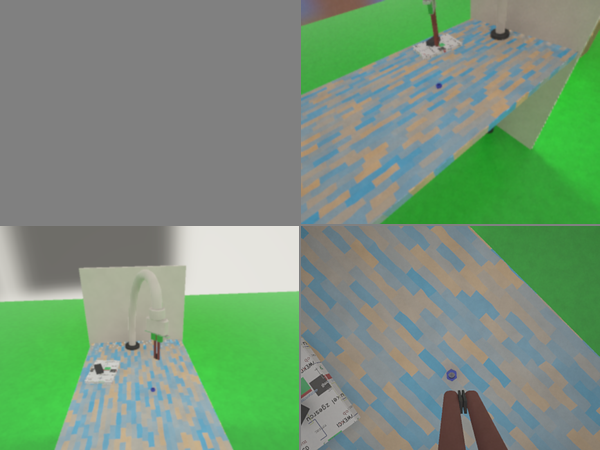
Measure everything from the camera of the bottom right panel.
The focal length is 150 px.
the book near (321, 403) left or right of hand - Left
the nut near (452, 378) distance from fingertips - 15.4 cm
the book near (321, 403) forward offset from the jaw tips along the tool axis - 14.8 cm
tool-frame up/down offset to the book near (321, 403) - Down by 6.8 cm
